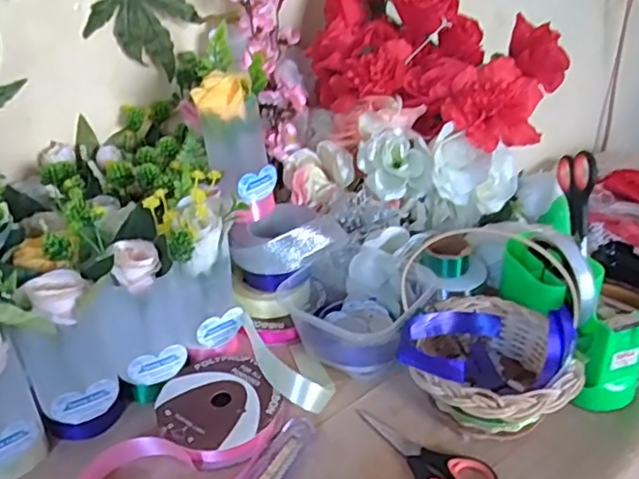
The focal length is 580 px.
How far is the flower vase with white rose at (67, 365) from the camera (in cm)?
42.4
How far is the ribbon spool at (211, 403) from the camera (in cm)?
45.1
